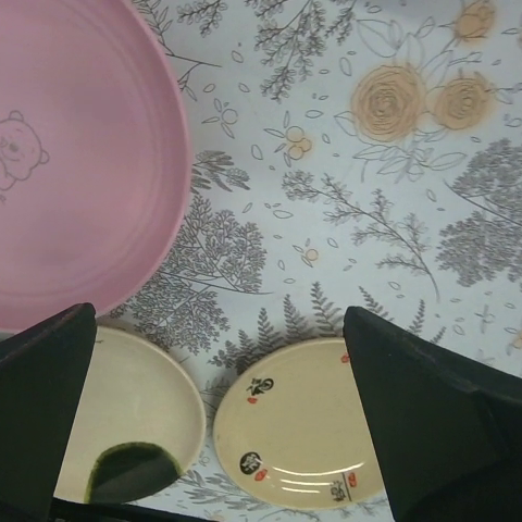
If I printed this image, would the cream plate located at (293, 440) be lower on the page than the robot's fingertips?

Yes.

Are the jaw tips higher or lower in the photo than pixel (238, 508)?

Higher.

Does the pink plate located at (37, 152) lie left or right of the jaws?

Left.

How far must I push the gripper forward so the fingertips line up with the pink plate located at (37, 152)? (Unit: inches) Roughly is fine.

4 in.

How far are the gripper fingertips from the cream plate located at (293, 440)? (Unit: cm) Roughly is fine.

20 cm.

